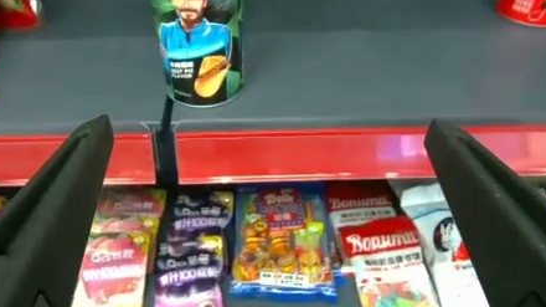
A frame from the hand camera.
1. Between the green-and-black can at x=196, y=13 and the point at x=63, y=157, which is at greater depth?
the green-and-black can at x=196, y=13
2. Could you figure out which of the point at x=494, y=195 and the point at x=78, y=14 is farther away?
the point at x=78, y=14
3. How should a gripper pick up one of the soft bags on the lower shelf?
Pinch it gently, without crushing the contents.
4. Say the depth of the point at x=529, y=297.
89mm
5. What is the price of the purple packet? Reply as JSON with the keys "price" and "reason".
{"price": null, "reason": "No price for the purple packet can be read in the photo, so I can't tell."}
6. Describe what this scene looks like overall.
The view shows grey store-style shelving with a red strip along the front edge. A can with a person pictured on it stands on the upper shelf, and a row of colourful snack and candy packets sits below. Two dark gripper fingers reach in from the left and right sides.
